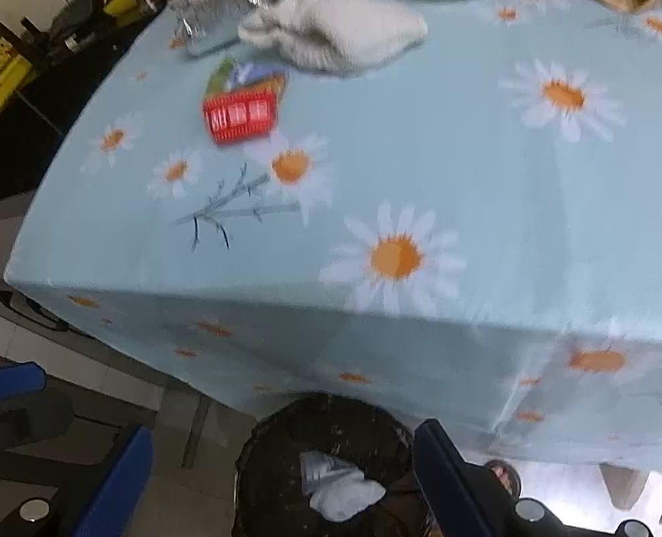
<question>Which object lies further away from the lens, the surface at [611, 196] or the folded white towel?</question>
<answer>The folded white towel.</answer>
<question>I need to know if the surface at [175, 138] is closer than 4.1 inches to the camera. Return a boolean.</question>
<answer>False</answer>
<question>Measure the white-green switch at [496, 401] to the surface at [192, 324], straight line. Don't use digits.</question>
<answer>Not in the image.</answer>
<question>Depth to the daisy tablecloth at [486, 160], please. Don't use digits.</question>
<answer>Seven inches.</answer>
